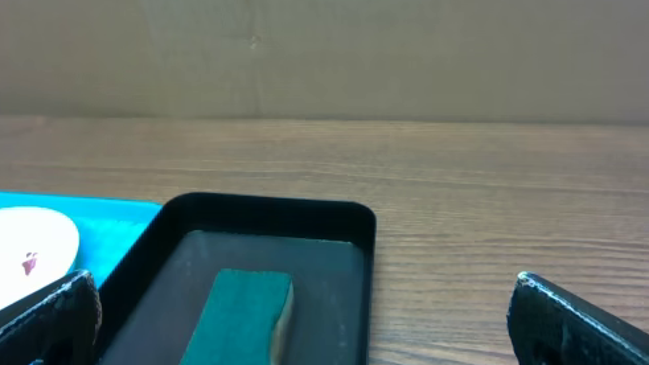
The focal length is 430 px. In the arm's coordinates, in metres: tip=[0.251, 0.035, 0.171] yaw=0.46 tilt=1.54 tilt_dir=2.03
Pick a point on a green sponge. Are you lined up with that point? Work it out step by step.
Green sponge: pixel (235, 344)
Spot straight below the gripper: below the image
Offset right in the image ≈ -0.049 m
Offset up in the image ≈ 0.108 m
Image right, in the arm's axes = (cos(yaw), sin(yaw)) = (cos(0.46), sin(0.46)) = (0.896, 0.444)
Image up, in the arm's axes = (-sin(yaw), cos(yaw)) = (-0.444, 0.896)
Move = offset right × image right + offset up × image up = -0.049 × (0.896, 0.444) + 0.108 × (-0.444, 0.896) = (-0.092, 0.075) m
Target = tip + move = (0.251, 0.035) + (-0.092, 0.075) = (0.159, 0.110) m
Length of the move = √((-0.092)² + 0.075²) = 0.119 m
Lined up (within 0.02 m)? 0.119 ≥ 0.02, so no
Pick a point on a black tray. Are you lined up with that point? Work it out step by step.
Black tray: pixel (307, 238)
Spot straight below the gripper: below the image
Offset right in the image ≈ -0.005 m
Offset up in the image ≈ 0.237 m
Image right, in the arm's axes = (cos(yaw), sin(yaw)) = (cos(0.46), sin(0.46)) = (0.896, 0.444)
Image up, in the arm's axes = (-sin(yaw), cos(yaw)) = (-0.444, 0.896)
Move = offset right × image right + offset up × image up = -0.005 × (0.896, 0.444) + 0.237 × (-0.444, 0.896) = (-0.110, 0.210) m
Target = tip + move = (0.251, 0.035) + (-0.110, 0.210) = (0.141, 0.245) m
Length of the move = √((-0.110)² + 0.210²) = 0.237 m
Lined up (within 0.02 m)? 0.237 ≥ 0.02, so no
